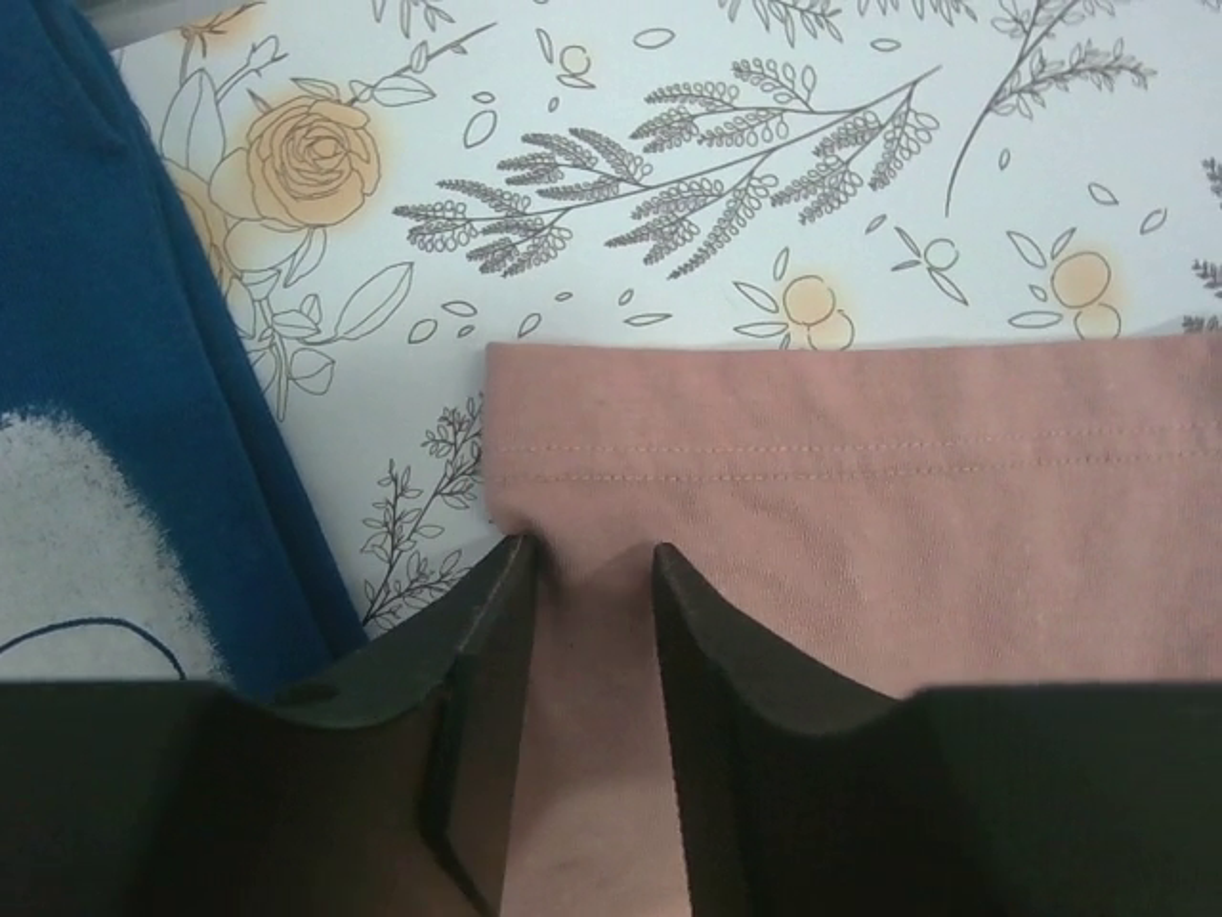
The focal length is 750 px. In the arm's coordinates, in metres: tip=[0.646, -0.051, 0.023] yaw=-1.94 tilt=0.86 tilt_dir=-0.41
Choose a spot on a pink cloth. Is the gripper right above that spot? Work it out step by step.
Pink cloth: pixel (974, 514)
Where the gripper would land: (589, 555)
Error right in the image ≈ 0.078 m
Error up in the image ≈ 0.008 m
Image right, in the arm's axes = (cos(yaw), sin(yaw)) = (cos(-1.94), sin(-1.94)) = (-0.361, -0.933)
Image up, in the arm's axes = (-sin(yaw), cos(yaw)) = (0.933, -0.361)
Move = error right × image right + error up × image up = 0.078 × (-0.361, -0.933) + 0.008 × (0.933, -0.361) = (-0.021, -0.076) m
Goal = tip + move = (0.646, -0.051) + (-0.021, -0.076) = (0.625, -0.127) m
Distance to move = √((-0.021)² + (-0.076)²) = 0.079 m
Lined up (within 0.02 m)? 0.079 ≥ 0.02, so no
